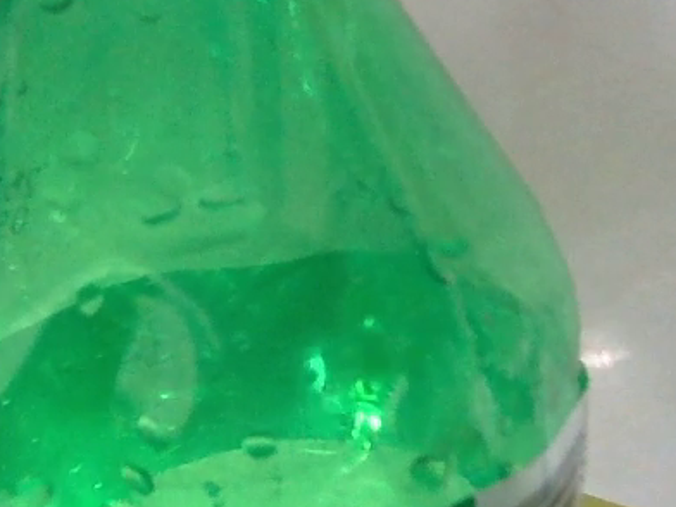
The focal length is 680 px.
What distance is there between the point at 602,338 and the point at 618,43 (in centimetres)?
6.6

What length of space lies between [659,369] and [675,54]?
2.79 inches

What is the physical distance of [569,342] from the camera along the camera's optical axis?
6.47 inches

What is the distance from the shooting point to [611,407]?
170 millimetres

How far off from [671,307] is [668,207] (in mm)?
23

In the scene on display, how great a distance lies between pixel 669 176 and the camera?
0.512 ft

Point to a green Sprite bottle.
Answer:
(231, 297)

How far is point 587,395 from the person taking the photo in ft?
0.55

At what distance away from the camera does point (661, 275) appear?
161 mm

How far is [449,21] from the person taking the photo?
15.4cm

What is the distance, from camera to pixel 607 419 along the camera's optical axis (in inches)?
6.73

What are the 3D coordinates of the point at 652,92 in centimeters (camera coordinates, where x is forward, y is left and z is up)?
(15.3, -6.7, 3.4)

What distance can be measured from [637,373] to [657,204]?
40 millimetres

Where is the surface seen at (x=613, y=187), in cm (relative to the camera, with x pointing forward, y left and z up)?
(15.8, -6.1, 1.5)

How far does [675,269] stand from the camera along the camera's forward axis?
161 mm
